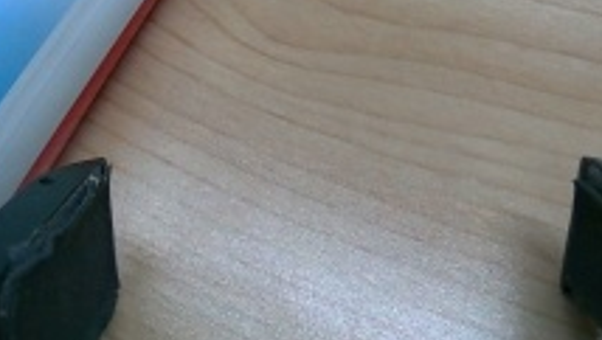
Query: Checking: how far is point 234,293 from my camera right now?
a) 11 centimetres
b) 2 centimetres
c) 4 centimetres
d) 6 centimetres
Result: a)
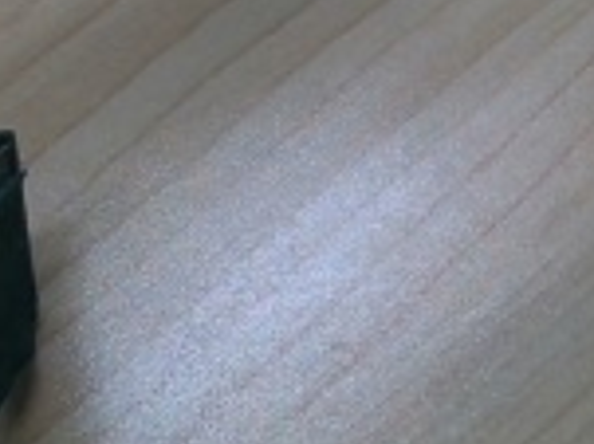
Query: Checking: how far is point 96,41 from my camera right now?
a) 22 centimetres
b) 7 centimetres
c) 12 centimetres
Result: c)
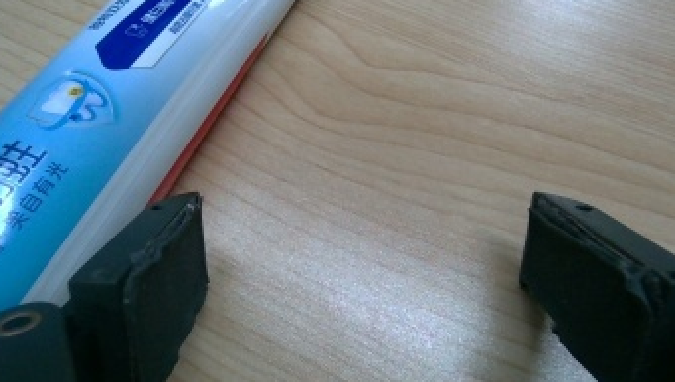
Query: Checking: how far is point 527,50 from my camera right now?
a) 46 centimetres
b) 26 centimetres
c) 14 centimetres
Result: c)
